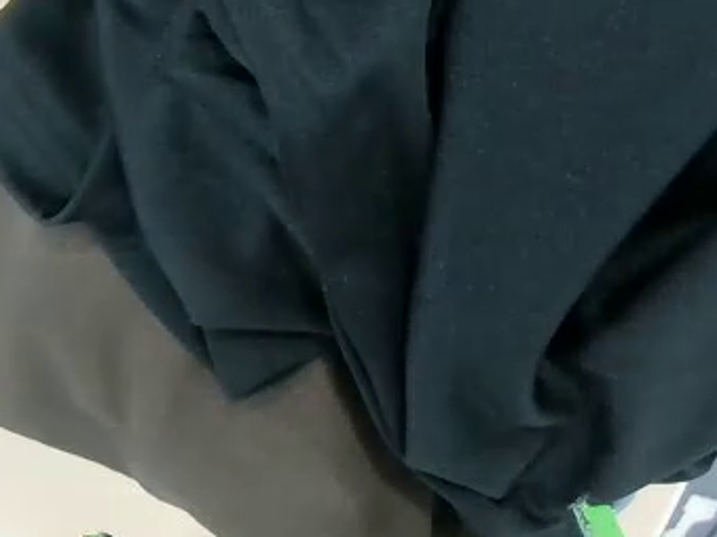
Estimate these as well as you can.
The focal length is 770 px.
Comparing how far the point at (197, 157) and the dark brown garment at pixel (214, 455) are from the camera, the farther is the dark brown garment at pixel (214, 455).
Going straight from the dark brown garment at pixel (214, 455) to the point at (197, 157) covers seven centimetres.
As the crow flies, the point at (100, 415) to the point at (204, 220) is nine centimetres.
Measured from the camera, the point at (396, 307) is fourteen centimetres away.
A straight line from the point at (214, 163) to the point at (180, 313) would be four centimetres long.
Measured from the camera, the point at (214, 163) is sixteen centimetres away.
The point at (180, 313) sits eighteen centimetres from the camera.
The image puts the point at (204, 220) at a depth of sixteen centimetres.
